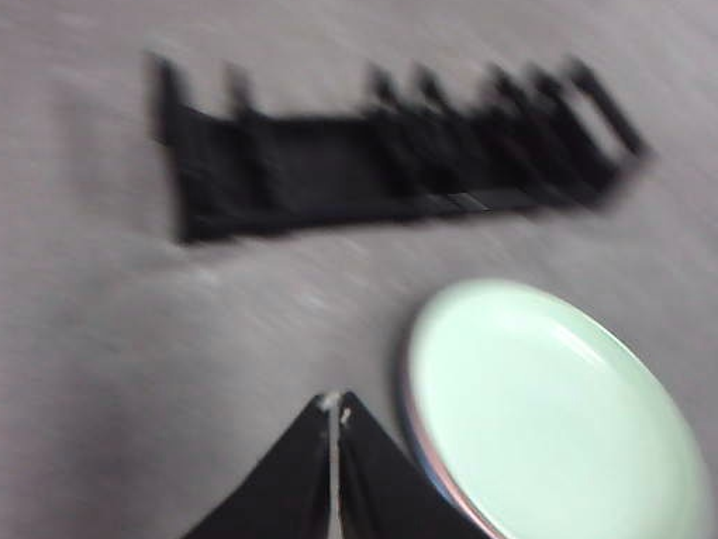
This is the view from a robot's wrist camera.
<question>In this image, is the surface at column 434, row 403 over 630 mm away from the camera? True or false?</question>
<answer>False.</answer>
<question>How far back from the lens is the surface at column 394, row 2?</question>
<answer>740 mm.</answer>
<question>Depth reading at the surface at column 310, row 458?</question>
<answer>96 mm.</answer>
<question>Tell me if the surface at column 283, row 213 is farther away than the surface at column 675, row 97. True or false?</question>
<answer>False.</answer>
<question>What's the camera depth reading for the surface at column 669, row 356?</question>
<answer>537 mm.</answer>
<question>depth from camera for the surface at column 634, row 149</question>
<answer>569 mm.</answer>
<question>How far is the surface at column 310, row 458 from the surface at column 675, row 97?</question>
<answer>819 mm.</answer>
